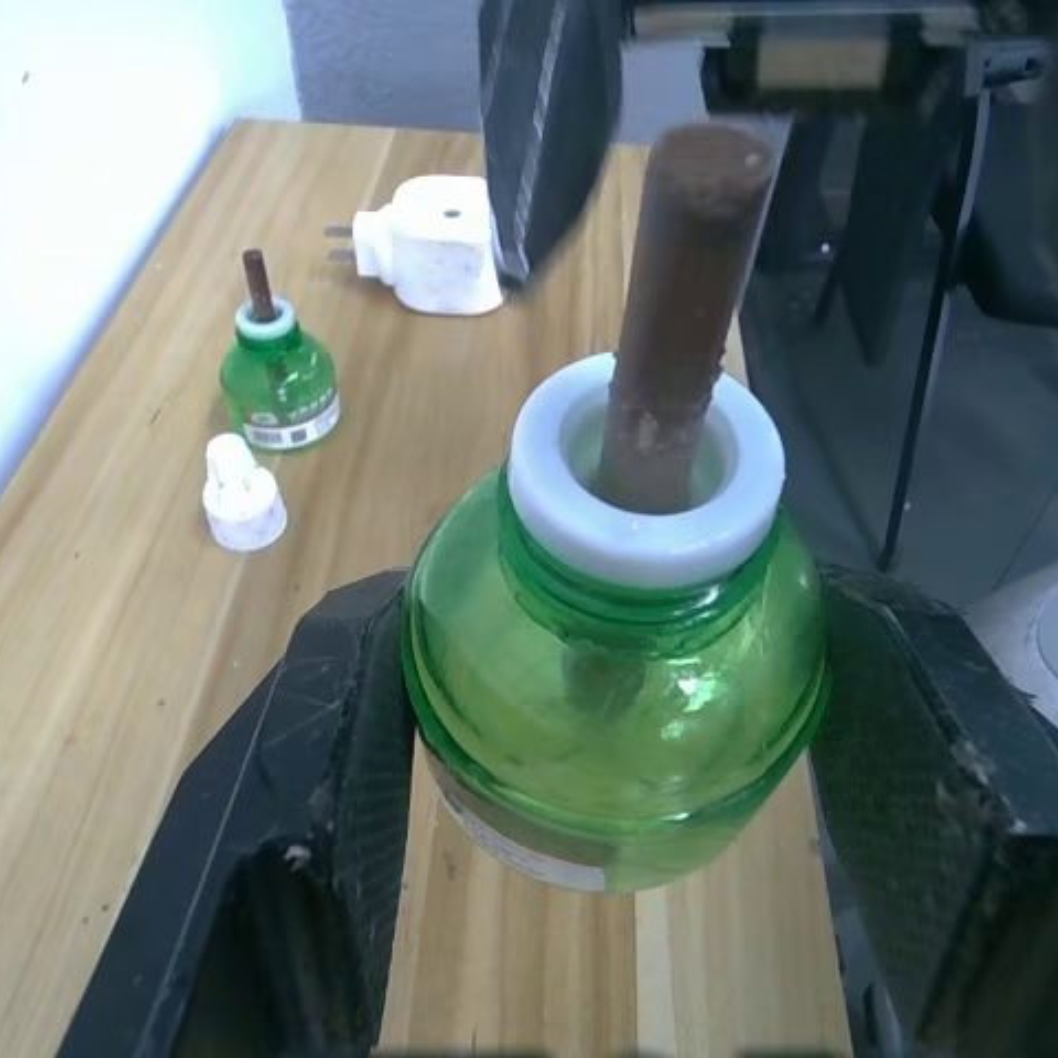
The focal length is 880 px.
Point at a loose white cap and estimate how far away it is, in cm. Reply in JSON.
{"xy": [241, 497], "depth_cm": 31.0}
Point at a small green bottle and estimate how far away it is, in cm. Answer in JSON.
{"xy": [609, 673], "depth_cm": 7.3}
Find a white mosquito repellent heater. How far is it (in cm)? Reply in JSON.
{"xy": [428, 241], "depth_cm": 38.6}
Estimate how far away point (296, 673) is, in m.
0.074
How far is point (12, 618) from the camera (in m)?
0.288
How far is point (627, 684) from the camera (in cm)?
7.3
